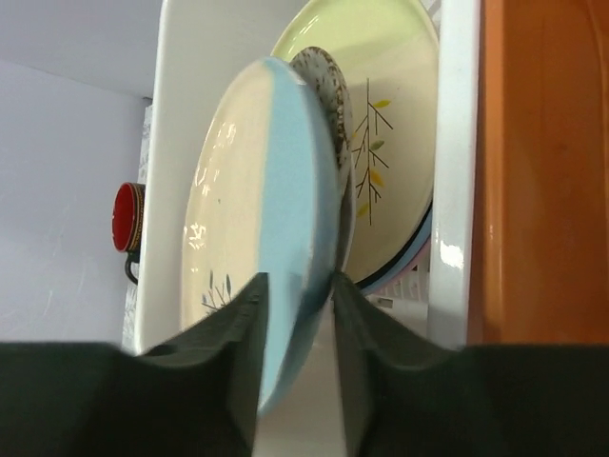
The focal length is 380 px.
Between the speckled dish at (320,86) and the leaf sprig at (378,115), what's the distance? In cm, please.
6.4 centimetres.

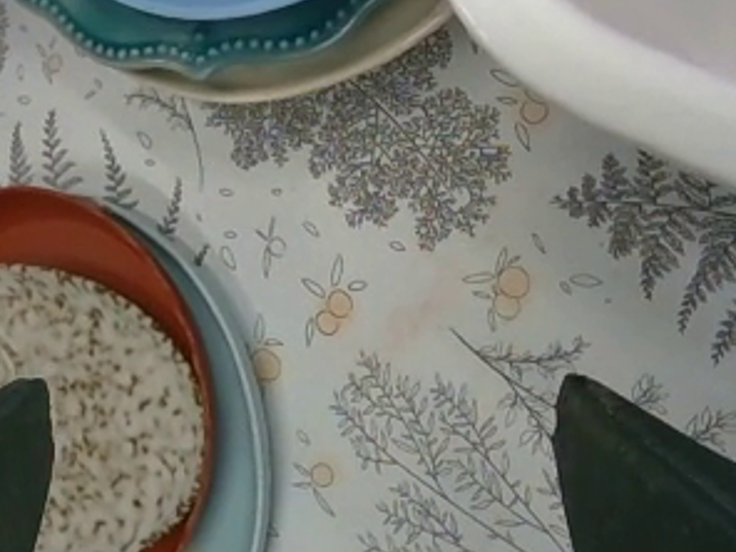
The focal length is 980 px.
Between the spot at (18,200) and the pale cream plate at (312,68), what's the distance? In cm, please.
14.9 centimetres.

